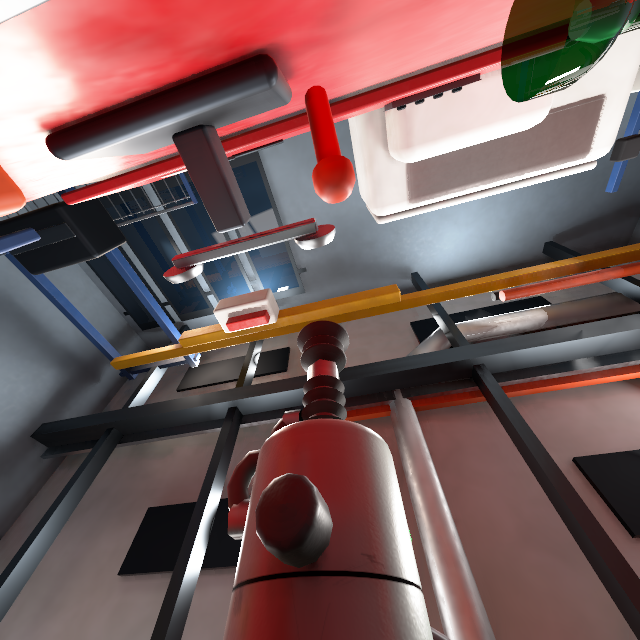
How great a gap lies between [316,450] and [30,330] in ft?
16.89

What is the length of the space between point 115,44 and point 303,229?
0.589 ft

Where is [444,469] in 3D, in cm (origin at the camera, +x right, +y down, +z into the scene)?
(109.4, 131.4, 228.4)

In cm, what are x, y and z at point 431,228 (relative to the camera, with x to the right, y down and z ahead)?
(168.9, -138.6, 393.7)

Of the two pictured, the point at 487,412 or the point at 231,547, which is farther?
the point at 487,412

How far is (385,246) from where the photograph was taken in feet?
13.44

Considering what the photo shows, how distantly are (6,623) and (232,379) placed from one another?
273.4 centimetres

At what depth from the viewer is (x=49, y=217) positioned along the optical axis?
199.9 centimetres

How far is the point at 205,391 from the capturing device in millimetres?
3901

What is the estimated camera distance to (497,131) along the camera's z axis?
181.2 cm

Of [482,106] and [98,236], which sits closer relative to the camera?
[482,106]

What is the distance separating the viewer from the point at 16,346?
3.29m

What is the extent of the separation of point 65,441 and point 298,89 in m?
4.75

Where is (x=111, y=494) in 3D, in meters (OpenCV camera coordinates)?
(-2.345, 1.963, 2.923)

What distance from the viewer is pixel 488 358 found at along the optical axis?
2.48 meters

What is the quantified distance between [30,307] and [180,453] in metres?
2.89

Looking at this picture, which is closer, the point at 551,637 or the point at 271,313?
the point at 551,637

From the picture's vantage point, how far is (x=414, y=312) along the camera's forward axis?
4.13 metres

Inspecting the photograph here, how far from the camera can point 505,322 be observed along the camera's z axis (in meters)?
3.12

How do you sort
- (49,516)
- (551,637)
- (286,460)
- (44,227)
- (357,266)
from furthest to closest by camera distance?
(357,266) → (49,516) → (44,227) → (551,637) → (286,460)

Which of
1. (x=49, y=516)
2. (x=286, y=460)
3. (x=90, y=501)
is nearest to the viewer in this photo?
(x=286, y=460)

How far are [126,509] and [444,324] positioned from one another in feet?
13.29

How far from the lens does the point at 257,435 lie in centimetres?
305.2
